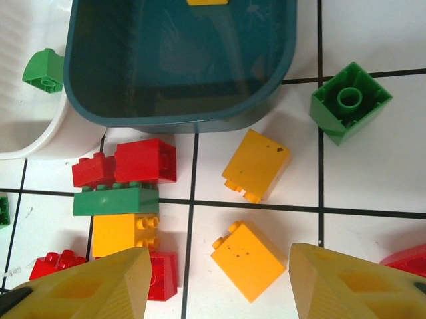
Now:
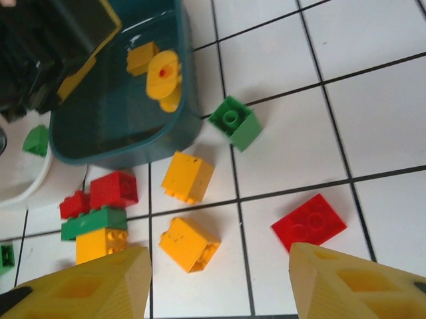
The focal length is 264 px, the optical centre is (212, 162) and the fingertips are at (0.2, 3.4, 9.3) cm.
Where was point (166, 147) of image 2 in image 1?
[236, 121]
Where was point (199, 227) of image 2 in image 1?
[266, 240]
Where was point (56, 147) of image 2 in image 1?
[75, 95]
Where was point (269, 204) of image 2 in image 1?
[366, 226]
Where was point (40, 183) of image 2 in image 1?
[50, 139]
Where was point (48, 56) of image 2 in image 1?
out of view
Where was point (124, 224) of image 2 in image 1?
[155, 207]
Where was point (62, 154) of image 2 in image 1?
[84, 107]
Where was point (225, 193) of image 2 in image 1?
[304, 195]
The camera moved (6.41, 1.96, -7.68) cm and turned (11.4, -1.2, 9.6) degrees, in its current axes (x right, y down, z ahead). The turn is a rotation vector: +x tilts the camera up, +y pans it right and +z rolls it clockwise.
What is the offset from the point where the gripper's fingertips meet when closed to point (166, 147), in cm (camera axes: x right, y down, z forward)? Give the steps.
In image 1: (236, 121)
Lens distortion: small
Corrected for the turn = (236, 121) rotated by (-11.4, 1.2, -9.6) degrees = (239, 170)
Disparity in x = 239 − 166 = 73 px
Pixels from centre = 239 − 212 = 27 px
Depth = (focal length × move right − pixels from centre × move ahead) / disparity = (264 × 6.41 − 27 × (-7.68)) / 73 = (1692.24 − (-207.36)) / 73 = 1899.6 / 73 = 26.0 cm
Right of the camera = (x − centre x) × depth / focal length = (166 − 212) × 26.0 / 264 = -4.5 cm
Down from the camera = (y − centre y) × depth / focal length = (147 − 162) × 26.0 / 264 = -1.5 cm
From the fingertips = (right, down, depth) − fingertips = (-4.5, -1.5, 26.0) − (0.2, 3.4, 9.3) = (-4.7, -4.9, 16.7) cm
Between the fingers? no
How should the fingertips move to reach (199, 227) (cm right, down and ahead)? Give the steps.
In image 1: (266, 240)
Lens distortion: small
Corrected for the turn = (266, 240) rotated by (-11.4, 1.2, -9.6) degrees = (294, 290)
Disparity in x = 294 − 199 = 95 px
Pixels from centre = 294 − 212 = 82 px
Depth = (focal length × move right − pixels from centre × move ahead) / disparity = (264 × 6.41 − 82 × (-7.68)) / 95 = (1692.24 − (-629.76)) / 95 = 2322 / 95 = 24.4 cm
Right of the camera = (x − centre x) × depth / focal length = (199 − 212) × 24.4 / 264 = -1.2 cm
Down from the camera = (y − centre y) × depth / focal length = (227 − 162) × 24.4 / 264 = 6.0 cm
From the fingertips = (right, down, depth) − fingertips = (-1.2, 6.0, 24.4) − (0.2, 3.4, 9.3) = (-1.4, 2.6, 15.1) cm
Between the fingers? no
